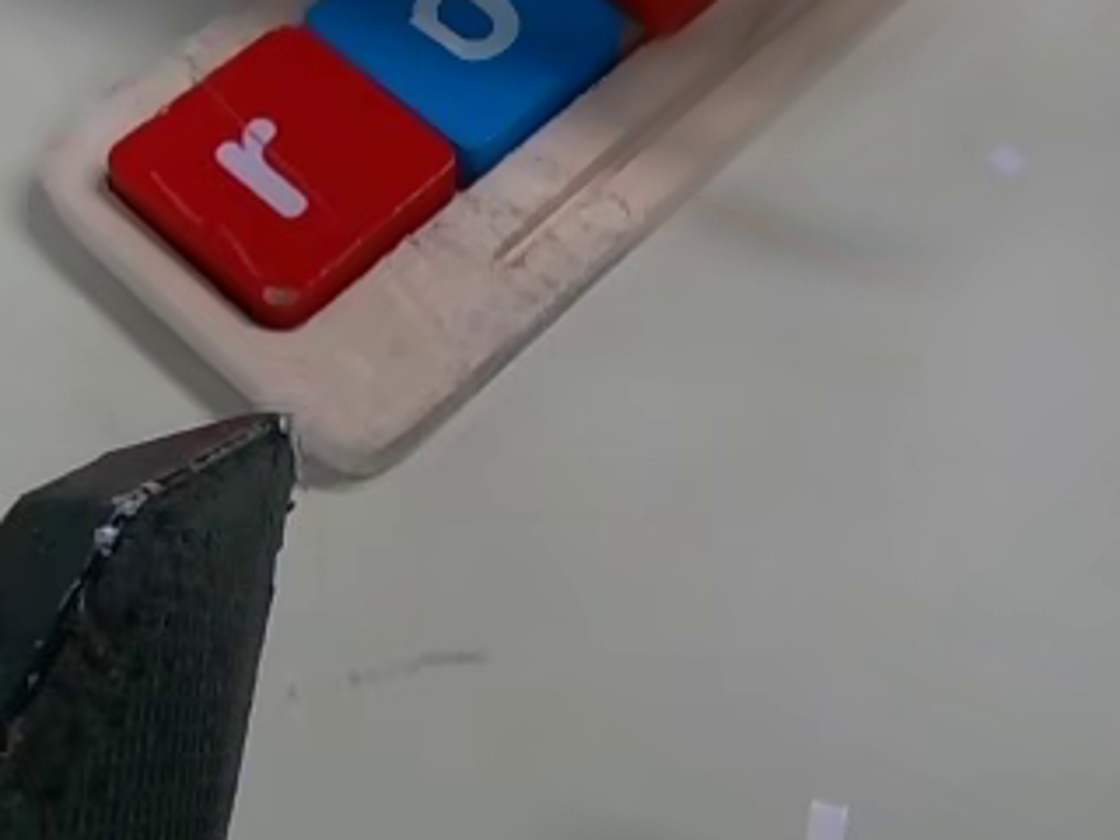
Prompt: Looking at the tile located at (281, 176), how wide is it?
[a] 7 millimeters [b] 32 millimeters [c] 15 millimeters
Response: b

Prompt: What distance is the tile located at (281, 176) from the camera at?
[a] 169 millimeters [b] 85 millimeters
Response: a

